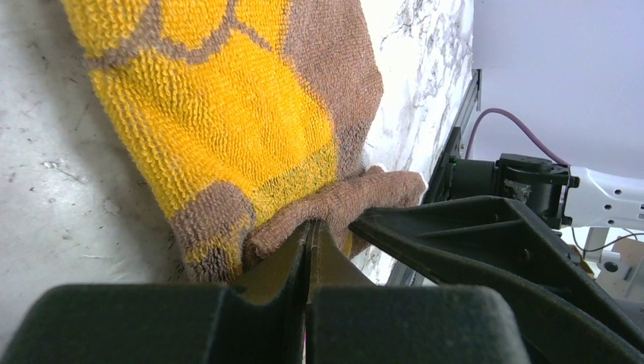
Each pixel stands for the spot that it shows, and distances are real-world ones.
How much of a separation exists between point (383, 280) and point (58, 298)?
28.9 cm

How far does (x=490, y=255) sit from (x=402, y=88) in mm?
175

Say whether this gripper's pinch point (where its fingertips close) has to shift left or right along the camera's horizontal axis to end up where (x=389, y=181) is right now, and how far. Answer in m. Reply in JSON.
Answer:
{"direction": "right", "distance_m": 0.047}

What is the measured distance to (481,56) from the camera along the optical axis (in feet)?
2.087

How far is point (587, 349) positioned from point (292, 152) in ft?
0.376

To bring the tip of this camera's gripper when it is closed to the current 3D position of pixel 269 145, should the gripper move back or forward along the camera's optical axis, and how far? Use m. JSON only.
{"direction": "back", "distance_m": 0.032}

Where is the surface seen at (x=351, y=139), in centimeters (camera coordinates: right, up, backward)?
(1.4, 2.4, -17.0)

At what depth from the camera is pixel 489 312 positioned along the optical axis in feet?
0.105

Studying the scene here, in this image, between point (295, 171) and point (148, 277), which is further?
point (295, 171)

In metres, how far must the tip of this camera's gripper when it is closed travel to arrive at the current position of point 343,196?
0.022

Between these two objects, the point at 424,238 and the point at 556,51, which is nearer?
the point at 424,238

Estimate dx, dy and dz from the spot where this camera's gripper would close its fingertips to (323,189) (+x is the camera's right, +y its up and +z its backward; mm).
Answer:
(6, 17, -5)

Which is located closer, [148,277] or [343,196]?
[148,277]

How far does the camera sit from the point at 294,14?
122 millimetres

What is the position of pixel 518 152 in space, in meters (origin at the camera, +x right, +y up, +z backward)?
(0.424, 0.075, -0.718)

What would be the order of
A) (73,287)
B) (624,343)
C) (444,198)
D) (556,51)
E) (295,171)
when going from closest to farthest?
(73,287), (624,343), (295,171), (444,198), (556,51)

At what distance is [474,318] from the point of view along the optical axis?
0.031m

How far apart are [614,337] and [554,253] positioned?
0.038 metres

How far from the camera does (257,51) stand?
4.17 inches

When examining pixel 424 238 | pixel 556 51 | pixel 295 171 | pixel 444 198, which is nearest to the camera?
pixel 295 171

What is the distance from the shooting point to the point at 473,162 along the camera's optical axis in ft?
1.478

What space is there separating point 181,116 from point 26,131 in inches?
1.22

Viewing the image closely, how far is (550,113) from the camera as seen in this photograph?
2.108 ft

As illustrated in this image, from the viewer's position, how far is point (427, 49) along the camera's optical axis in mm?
330

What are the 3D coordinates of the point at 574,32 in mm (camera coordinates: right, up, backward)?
(415, 257, -542)

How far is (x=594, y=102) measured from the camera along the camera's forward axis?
0.595 metres

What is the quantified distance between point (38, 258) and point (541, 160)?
1.549ft
